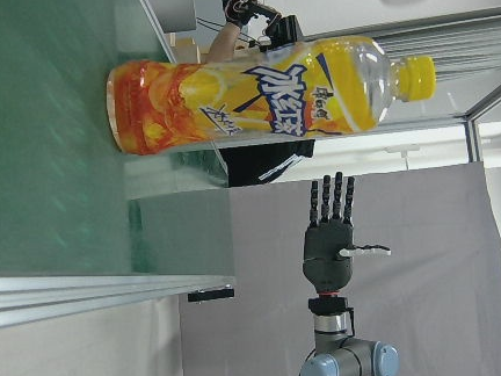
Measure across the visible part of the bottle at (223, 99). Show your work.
Actual span ≈ 21.0 cm
Opposite edges: (108, 113), (434, 75)
Span in pixels = √((434 − 108)² + (113 − 75)²) = 328 px
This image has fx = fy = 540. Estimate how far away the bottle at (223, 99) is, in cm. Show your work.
Depth = focal length × actual span ÷ span in pixels = 540 × 21.0 ÷ 328 = 34.6 cm
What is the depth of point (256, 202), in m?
1.587
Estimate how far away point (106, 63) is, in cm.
36.4
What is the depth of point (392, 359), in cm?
110.3
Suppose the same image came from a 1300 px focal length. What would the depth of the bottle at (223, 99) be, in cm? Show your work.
Depth = focal length × actual span ÷ span in pixels = 1300 × 21.0 ÷ 328 = 83.2 cm
